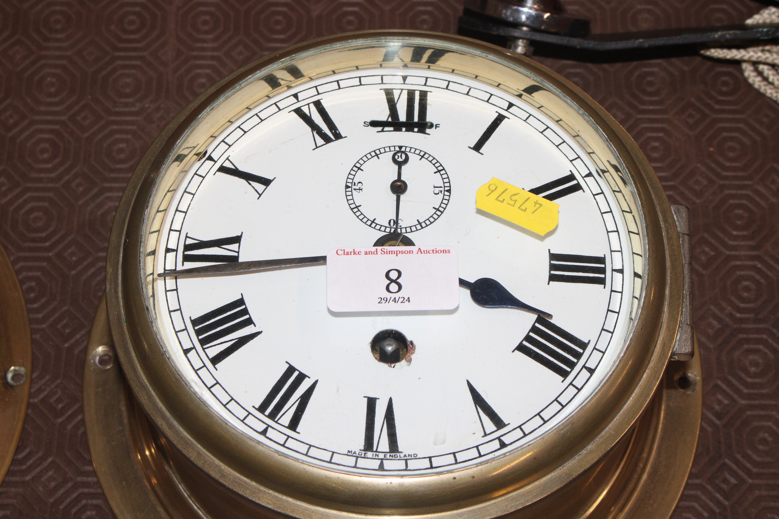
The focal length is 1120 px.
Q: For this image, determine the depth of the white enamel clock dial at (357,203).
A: About 354 millimeters from the camera.
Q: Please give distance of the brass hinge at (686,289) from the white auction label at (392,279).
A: Approximately 93 millimeters.
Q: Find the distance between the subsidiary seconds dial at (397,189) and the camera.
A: Estimated at 356 millimeters.
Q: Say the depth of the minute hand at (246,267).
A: Around 341 millimeters.
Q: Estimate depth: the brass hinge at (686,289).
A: About 351 millimeters.
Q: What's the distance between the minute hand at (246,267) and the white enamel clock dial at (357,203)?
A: It's about 41 millimeters.
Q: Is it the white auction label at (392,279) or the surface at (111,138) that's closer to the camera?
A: The white auction label at (392,279) is closer.
